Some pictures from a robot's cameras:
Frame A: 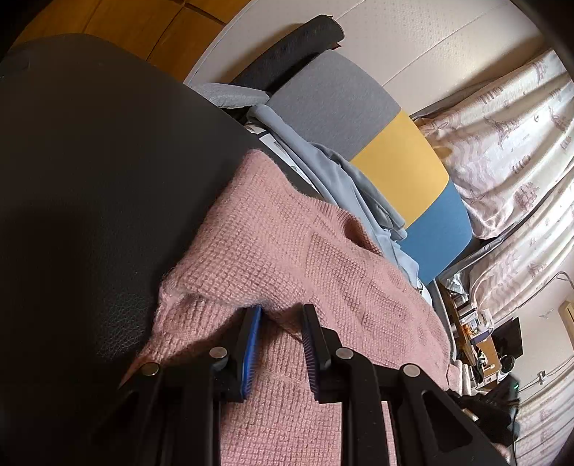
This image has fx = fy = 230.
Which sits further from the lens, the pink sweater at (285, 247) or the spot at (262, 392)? The pink sweater at (285, 247).
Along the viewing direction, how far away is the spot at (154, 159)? 14.5 centimetres.
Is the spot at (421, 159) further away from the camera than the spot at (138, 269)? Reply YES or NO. YES.
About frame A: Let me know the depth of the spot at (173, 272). 9.7 centimetres.
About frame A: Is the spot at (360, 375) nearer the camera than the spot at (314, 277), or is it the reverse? The spot at (360, 375).
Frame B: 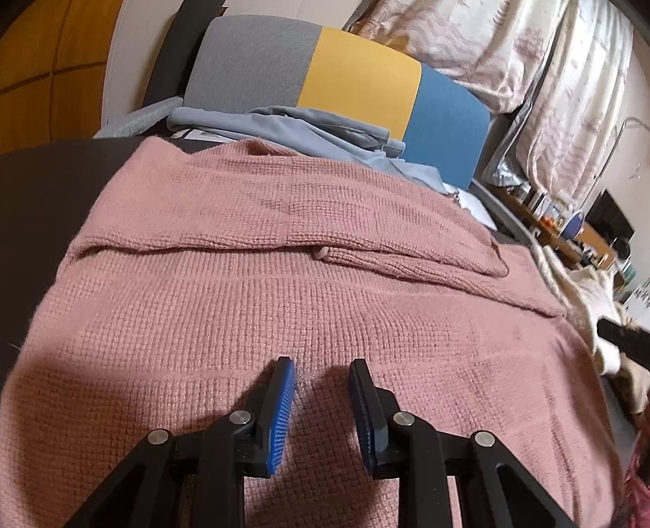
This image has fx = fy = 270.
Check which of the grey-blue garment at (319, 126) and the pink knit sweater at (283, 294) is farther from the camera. The grey-blue garment.
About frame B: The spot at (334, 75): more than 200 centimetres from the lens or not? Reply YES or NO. NO.
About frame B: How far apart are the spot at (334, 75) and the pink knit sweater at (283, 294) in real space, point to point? 86.2 centimetres.
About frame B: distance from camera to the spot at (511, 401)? 14.2 centimetres.
